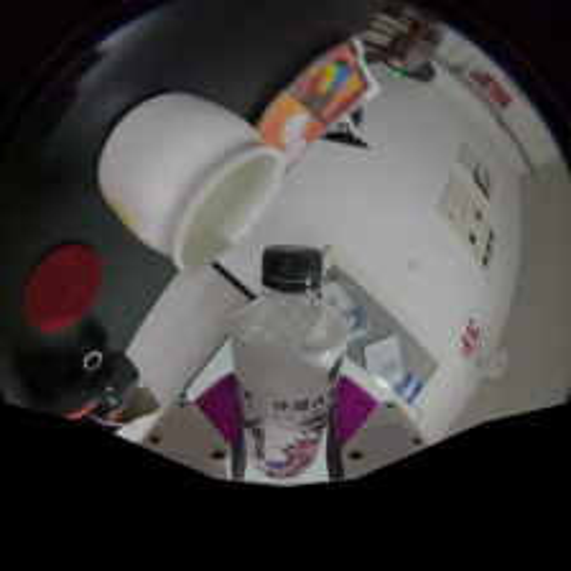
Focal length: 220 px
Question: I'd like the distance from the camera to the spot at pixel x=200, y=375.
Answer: The distance between the lens and the spot at pixel x=200, y=375 is 571 millimetres.

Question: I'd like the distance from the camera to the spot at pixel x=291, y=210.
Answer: The distance between the lens and the spot at pixel x=291, y=210 is 1075 millimetres.

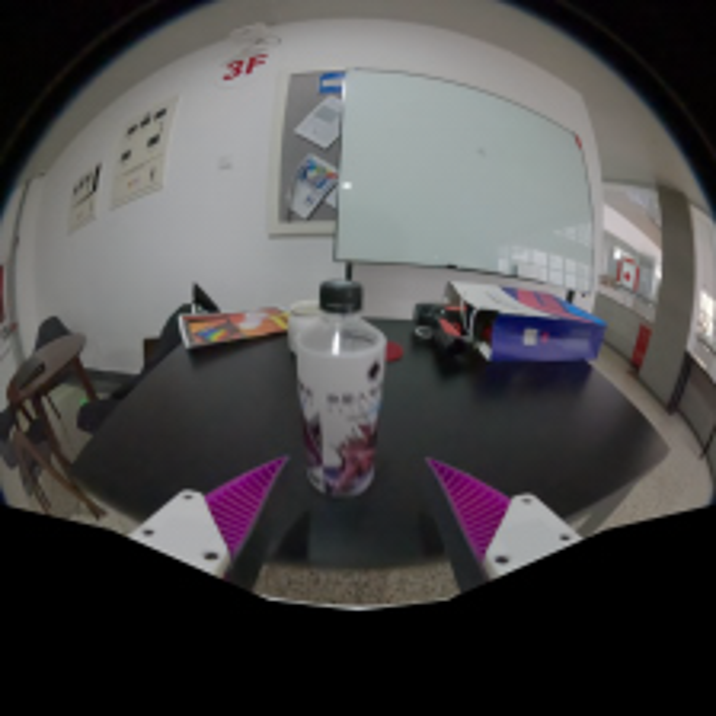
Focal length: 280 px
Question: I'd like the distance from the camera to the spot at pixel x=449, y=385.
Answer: The distance between the lens and the spot at pixel x=449, y=385 is 436 millimetres.

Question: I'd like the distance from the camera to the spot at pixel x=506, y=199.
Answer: The distance between the lens and the spot at pixel x=506, y=199 is 844 millimetres.

